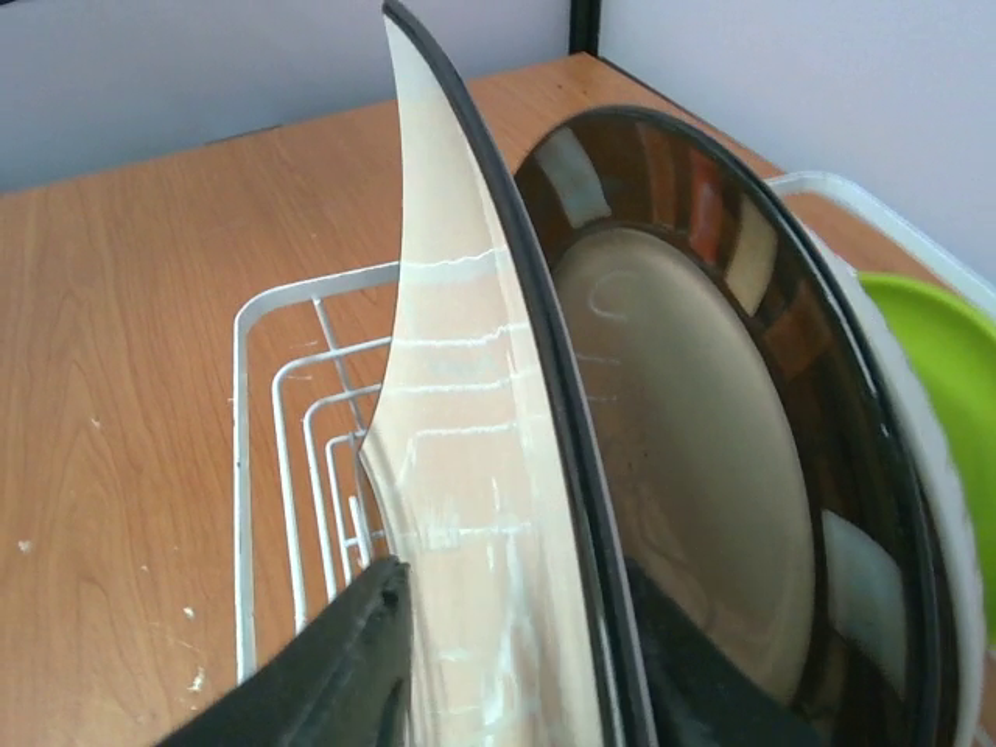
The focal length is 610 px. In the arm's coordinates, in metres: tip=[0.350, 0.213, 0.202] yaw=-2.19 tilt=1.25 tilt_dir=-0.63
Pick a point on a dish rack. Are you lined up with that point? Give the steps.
Dish rack: pixel (347, 545)
Where the gripper would land if it went straight down: below the image
Offset right in the image ~ -0.079 m
Offset up in the image ~ 0.106 m
Image right, in the arm's axes = (cos(yaw), sin(yaw)) = (cos(-2.19), sin(-2.19)) = (-0.580, -0.814)
Image up, in the arm's axes = (-sin(yaw), cos(yaw)) = (0.814, -0.580)
Move = offset right * image right + offset up * image up = -0.079 * (-0.580, -0.814) + 0.106 * (0.814, -0.580) = (0.132, 0.003) m
Goal = tip + move = (0.350, 0.213) + (0.132, 0.003) = (0.482, 0.216) m
Distance to move = sqrt(0.132**2 + 0.003**2) = 0.132 m
Lined up (within 0.02 m)? 0.132 >= 0.02, so no
